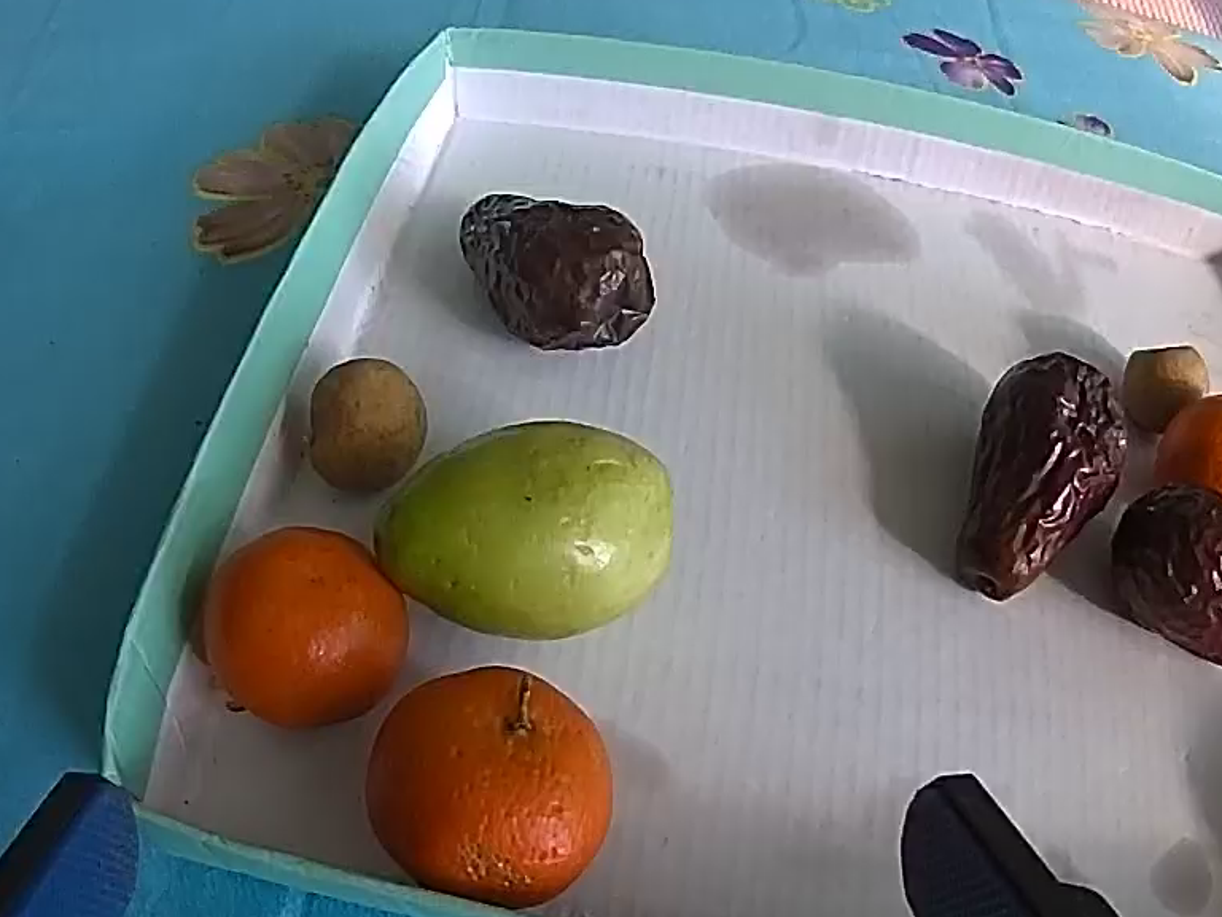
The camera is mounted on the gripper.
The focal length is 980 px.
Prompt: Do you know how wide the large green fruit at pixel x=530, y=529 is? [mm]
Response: 52 mm

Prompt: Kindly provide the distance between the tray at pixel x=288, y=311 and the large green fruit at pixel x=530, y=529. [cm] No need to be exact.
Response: 8 cm

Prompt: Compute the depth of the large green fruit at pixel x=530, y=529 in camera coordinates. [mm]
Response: 161 mm

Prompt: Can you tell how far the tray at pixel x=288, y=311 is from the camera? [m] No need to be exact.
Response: 0.20 m

